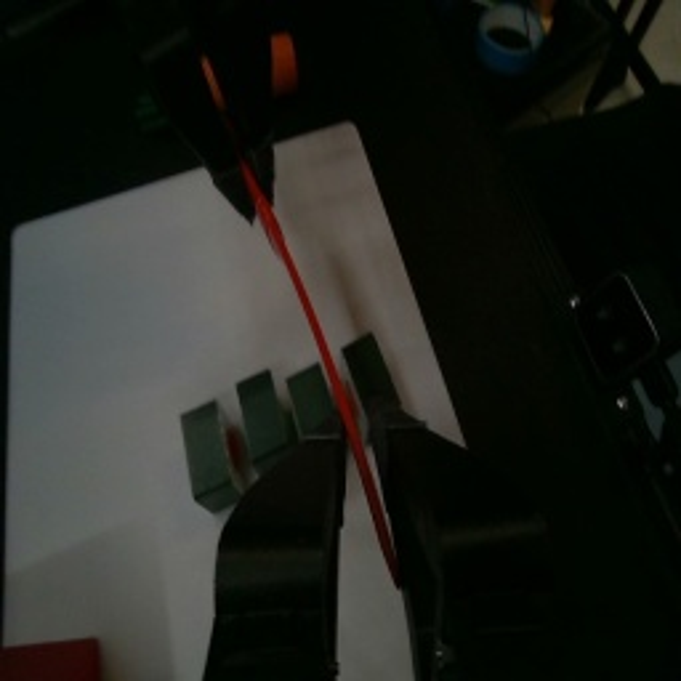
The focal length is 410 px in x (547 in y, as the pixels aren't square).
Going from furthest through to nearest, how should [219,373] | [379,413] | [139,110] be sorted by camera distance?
[139,110], [219,373], [379,413]

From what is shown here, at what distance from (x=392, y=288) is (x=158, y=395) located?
0.543ft

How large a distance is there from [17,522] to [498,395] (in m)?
0.295

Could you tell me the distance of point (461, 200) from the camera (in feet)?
1.047

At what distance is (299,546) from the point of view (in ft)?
0.231

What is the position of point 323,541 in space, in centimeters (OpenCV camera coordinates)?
(-0.3, 2.6, 7.1)

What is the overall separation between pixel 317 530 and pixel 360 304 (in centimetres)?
21.8

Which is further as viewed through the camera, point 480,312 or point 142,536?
point 480,312

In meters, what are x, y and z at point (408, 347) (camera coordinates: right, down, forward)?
(0.044, 0.002, 0.271)

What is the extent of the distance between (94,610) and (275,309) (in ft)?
0.548

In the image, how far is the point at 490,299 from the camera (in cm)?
28.4

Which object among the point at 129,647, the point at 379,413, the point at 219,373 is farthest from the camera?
the point at 219,373

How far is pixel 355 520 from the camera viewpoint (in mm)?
231

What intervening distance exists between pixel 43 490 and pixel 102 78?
1.012ft

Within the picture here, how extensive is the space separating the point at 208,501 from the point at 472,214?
239 millimetres

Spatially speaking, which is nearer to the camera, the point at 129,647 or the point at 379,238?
the point at 129,647

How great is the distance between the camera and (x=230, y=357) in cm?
27.4

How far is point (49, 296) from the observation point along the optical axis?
0.983ft

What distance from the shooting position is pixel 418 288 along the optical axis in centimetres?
28.9

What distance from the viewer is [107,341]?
0.283 m

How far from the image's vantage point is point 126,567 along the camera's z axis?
227 millimetres

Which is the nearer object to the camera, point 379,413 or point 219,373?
point 379,413

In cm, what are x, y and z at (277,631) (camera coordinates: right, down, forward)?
(-1.1, 3.6, 6.8)
